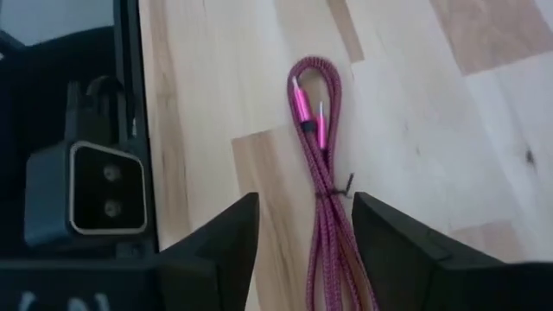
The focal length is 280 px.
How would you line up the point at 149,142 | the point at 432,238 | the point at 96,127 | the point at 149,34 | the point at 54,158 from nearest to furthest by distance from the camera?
the point at 432,238, the point at 54,158, the point at 96,127, the point at 149,142, the point at 149,34

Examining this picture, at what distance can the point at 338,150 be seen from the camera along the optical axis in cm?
15.5

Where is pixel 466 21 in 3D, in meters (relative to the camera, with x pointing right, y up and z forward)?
(0.104, 0.076, 0.154)

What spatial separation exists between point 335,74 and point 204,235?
127 millimetres

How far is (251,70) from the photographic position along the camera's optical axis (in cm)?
18.1

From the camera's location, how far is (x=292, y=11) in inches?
7.22

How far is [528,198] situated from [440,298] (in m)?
0.11

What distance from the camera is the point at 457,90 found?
0.15 m

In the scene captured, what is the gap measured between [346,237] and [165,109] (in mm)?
143

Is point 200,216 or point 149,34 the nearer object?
point 200,216

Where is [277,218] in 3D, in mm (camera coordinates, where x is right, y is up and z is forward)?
(-1, -34, 155)

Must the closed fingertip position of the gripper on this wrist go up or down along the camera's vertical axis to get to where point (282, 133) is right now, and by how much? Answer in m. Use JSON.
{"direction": "up", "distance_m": 0.032}

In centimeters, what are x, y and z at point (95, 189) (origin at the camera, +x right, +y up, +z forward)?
(-8.8, -1.6, 13.2)

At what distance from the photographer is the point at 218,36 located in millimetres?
194

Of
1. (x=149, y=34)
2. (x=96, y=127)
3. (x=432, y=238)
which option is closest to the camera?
(x=432, y=238)

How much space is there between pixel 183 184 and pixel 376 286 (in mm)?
129

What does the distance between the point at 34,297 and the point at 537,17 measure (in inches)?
8.63

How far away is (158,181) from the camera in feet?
0.58

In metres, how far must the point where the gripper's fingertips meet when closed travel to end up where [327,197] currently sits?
0.04

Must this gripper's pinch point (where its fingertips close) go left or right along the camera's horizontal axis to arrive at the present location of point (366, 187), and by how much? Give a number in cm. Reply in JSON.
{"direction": "right", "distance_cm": 3.6}

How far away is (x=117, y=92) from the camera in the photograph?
0.638ft

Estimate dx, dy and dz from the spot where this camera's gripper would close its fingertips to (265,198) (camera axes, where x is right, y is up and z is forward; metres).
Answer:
(-0.019, -0.005, 0.050)

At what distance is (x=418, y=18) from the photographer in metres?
0.16

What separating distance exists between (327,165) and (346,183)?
14 mm

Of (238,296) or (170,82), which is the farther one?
(170,82)

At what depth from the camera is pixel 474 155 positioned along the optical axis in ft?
0.45

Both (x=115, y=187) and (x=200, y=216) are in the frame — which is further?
(x=200, y=216)
